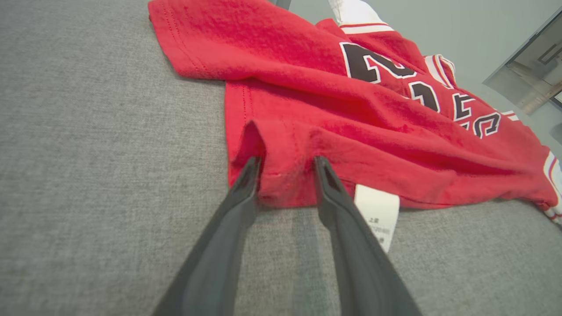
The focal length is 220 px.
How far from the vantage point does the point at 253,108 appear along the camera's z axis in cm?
14.1

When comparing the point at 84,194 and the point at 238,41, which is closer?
the point at 84,194

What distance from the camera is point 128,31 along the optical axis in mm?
165

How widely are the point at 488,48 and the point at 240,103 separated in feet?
3.652

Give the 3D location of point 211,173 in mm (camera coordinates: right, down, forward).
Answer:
(-35, 11, 109)

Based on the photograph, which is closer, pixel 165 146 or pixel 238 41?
pixel 165 146

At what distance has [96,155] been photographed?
0.097 m

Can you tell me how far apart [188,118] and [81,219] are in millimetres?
69

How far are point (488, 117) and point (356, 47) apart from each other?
6.11 inches

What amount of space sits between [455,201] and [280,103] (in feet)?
0.454

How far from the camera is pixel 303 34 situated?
0.183 m

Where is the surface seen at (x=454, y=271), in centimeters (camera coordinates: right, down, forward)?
(9.9, 6.9, 11.7)

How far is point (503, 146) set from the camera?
0.680 ft

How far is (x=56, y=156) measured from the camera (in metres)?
0.091

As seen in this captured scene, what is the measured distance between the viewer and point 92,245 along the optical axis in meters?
0.077

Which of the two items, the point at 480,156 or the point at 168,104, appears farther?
the point at 480,156

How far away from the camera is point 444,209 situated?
0.466 feet

